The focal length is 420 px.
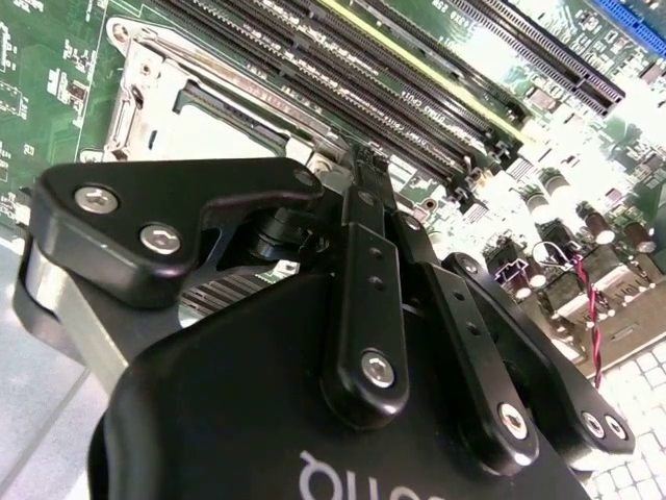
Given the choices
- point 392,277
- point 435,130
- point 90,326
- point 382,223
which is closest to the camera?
point 90,326

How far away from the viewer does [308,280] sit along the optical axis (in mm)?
90

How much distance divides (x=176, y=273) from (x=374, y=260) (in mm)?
44

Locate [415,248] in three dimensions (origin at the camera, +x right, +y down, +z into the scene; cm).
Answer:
(2.5, 0.0, 12.0)

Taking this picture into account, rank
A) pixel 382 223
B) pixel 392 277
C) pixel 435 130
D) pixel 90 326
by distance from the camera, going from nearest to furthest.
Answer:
pixel 90 326 → pixel 392 277 → pixel 382 223 → pixel 435 130

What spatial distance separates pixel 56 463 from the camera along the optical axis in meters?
0.151

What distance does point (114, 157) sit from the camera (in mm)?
163

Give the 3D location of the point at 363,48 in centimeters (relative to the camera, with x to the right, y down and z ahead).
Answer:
(1.1, -6.4, 13.2)

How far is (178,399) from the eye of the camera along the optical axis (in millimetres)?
56

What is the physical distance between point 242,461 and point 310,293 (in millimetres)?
39

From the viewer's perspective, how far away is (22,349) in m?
0.171

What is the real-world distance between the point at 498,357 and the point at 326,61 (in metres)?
0.105

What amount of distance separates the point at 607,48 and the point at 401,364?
0.123m

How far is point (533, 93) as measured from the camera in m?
0.135

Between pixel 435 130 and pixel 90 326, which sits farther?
pixel 435 130

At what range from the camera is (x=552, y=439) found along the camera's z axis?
0.091 meters

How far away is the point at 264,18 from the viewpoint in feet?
0.426

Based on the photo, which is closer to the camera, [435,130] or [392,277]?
[392,277]

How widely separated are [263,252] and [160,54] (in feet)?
0.268

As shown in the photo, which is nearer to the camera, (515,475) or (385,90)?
(515,475)

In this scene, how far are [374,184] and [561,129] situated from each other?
0.068 m

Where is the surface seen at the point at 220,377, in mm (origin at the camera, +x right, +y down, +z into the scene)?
(-17, 19, 62)

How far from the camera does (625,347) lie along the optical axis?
0.500ft
